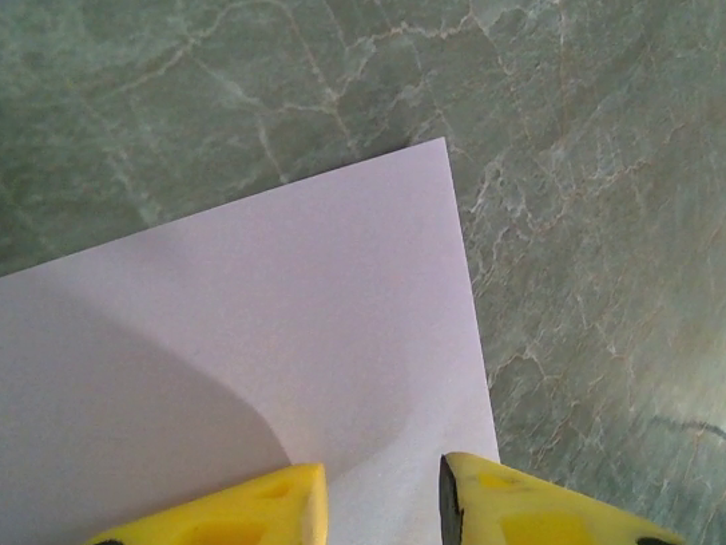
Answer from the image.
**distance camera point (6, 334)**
6.2 centimetres

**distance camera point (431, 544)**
11.7 centimetres

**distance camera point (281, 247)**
8.5 centimetres

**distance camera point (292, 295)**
8.7 centimetres

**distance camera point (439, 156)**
10.5 centimetres

